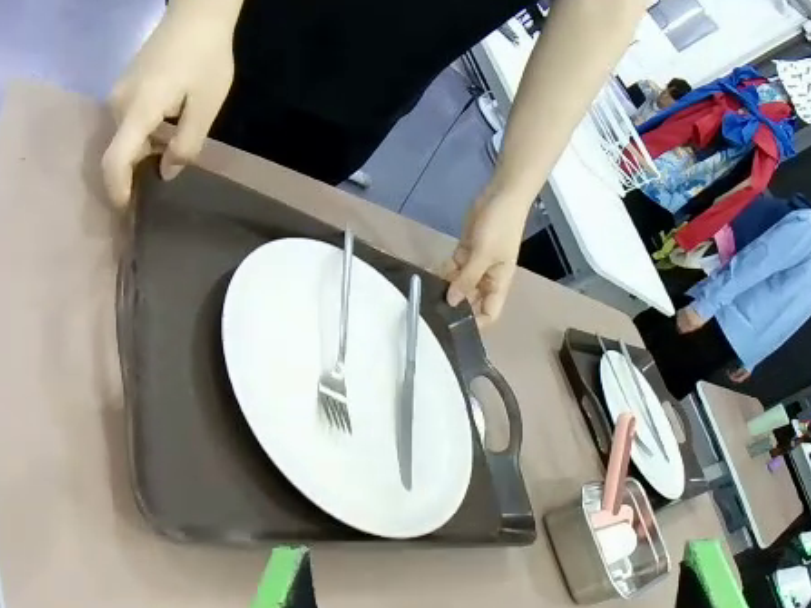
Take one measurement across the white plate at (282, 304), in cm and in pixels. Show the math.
Physical size ≈ 25.5 cm
Edge pixels: (255, 251), (438, 526)
Size in the image = √((438 − 255)² + (526 − 251)²) = 330 px
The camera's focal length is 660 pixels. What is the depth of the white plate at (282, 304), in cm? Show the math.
Distance from the camera = focal length × physical size ÷ size in the image = 660 × 25.5 ÷ 330 = 51.0 cm
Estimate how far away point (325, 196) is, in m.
0.629
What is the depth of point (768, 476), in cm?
241.6
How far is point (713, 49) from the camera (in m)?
4.309
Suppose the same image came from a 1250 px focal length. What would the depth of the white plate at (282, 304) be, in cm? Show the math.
Distance from the camera = focal length × physical size ÷ size in the image = 1250 × 25.5 ÷ 330 = 96.6 cm
